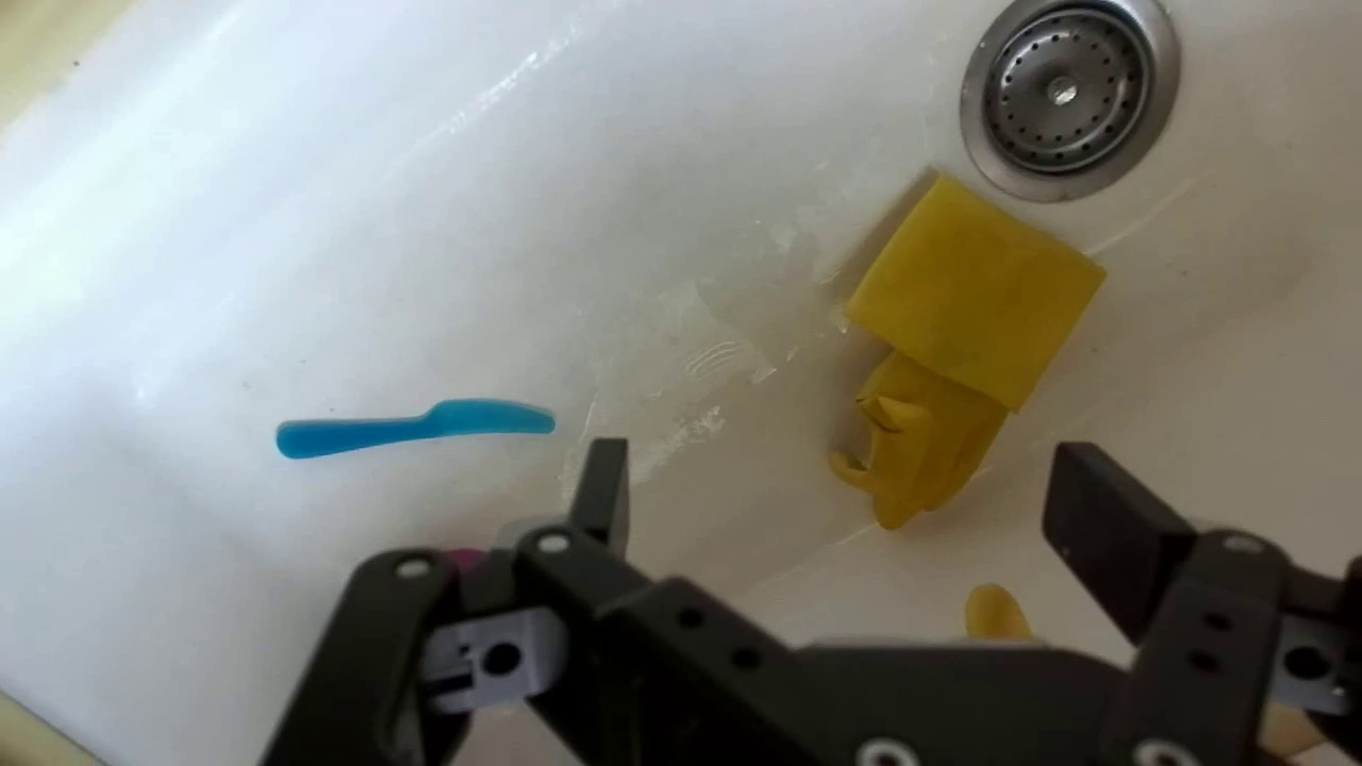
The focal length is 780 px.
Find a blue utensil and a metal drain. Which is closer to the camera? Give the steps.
Blue utensil: at (461, 416), depth ≈ 48.7 cm
Metal drain: at (1070, 78), depth ≈ 41.0 cm
Depths: 41.0 < 48.7
Answer: metal drain
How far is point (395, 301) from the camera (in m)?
0.456
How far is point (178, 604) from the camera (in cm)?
45.0
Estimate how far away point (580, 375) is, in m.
0.477
